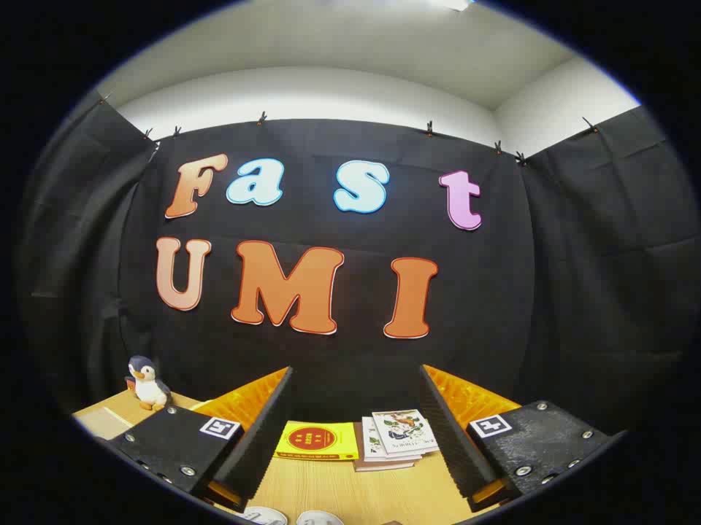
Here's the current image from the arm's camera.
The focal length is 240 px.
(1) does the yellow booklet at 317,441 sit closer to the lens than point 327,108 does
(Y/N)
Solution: Y
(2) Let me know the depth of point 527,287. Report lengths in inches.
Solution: 30.8 in from the camera.
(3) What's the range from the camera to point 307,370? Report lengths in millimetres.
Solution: I'd estimate 705 mm.
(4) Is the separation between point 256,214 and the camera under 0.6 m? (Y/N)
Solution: N
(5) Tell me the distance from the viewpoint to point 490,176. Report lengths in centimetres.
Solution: Around 87.1 cm.
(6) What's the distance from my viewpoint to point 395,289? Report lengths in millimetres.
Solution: Point 395,289 sits about 760 mm away.
